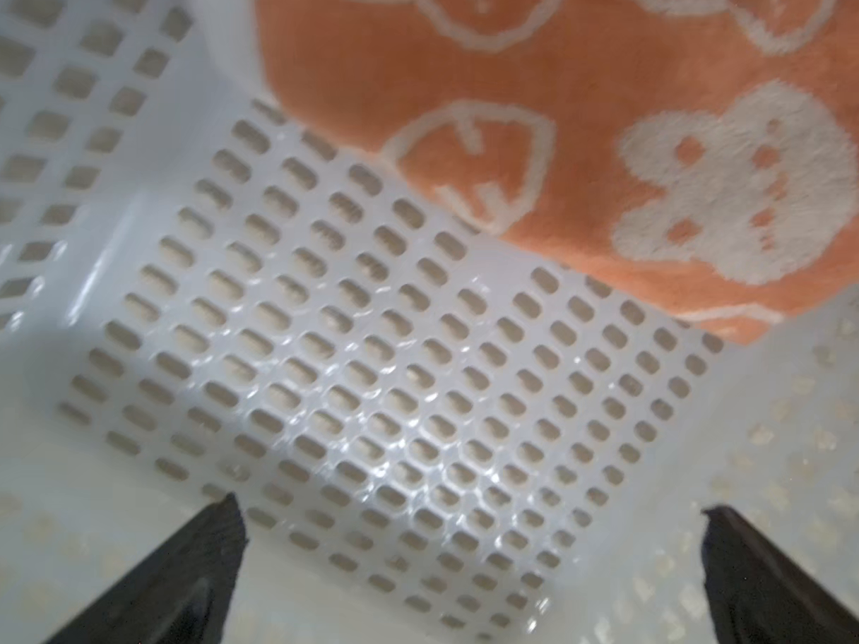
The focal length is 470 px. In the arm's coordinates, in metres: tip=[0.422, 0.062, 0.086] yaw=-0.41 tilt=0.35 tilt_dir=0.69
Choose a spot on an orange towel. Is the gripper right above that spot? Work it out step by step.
Orange towel: at (702, 68)
Spot straight below the gripper: (434, 391)
Offset right in the picture ≈ 0.063 m
Offset up in the picture ≈ 0.091 m
Picture right, in the arm's axes = (cos(yaw), sin(yaw)) = (cos(-0.41), sin(-0.41)) = (0.917, -0.399)
Picture up, in the arm's axes = (-sin(yaw), cos(yaw)) = (0.399, 0.917)
Move = offset right * picture right + offset up * picture up = 0.063 * (0.917, -0.399) + 0.091 * (0.399, 0.917) = (0.094, 0.058) m
Goal = tip + move = (0.422, 0.062) + (0.094, 0.058) = (0.516, 0.120) m
Distance to move = sqrt(0.094^2 + 0.058^2) = 0.110 m
Lined up (within 0.02 m)? 0.110 >= 0.02, so no
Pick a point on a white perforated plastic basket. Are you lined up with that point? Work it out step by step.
White perforated plastic basket: at (141, 306)
Spot straight below the gripper: (434, 391)
Offset right in the picture ≈ -0.087 m
Offset up in the picture ≈ 0.032 m
Picture right, in the arm's axes = (cos(yaw), sin(yaw)) = (cos(-0.41), sin(-0.41)) = (0.917, -0.399)
Picture up, in the arm's axes = (-sin(yaw), cos(yaw)) = (0.399, 0.917)
Move = offset right * picture right + offset up * picture up = -0.087 * (0.917, -0.399) + 0.032 * (0.399, 0.917) = (-0.067, 0.064) m
Goal = tip + move = (0.422, 0.062) + (-0.067, 0.064) = (0.355, 0.126) m
Distance to move = sqrt((-0.067)^2 + 0.064^2) = 0.093 m
Lined up (within 0.02 m)? 0.093 >= 0.02, so no
